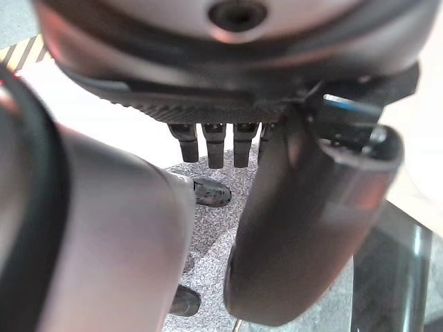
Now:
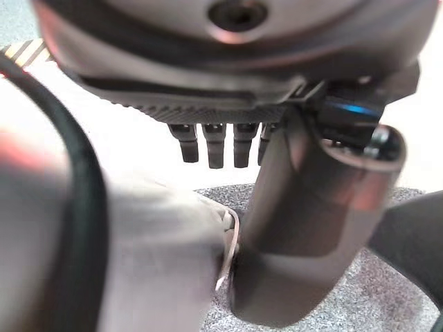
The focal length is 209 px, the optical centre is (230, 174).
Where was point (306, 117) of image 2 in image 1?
on the gripper
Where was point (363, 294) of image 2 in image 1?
hidden
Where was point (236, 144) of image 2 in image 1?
on the gripper
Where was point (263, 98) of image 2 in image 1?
on the gripper
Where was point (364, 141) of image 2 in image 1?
on the gripper
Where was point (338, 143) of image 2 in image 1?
on the gripper
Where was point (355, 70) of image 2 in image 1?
on the gripper
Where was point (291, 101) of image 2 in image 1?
on the gripper
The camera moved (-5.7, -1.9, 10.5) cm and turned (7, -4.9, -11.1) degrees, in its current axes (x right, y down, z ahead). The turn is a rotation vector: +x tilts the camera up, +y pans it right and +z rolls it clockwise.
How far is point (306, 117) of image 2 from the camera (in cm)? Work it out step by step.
Same point in image 1: it moves with the camera, so can't triangulate
Depth by eye ~ 6.3 cm
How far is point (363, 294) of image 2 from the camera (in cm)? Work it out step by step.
Same point in image 1: hidden, so can't triangulate
Depth by eye ~ 46.7 cm
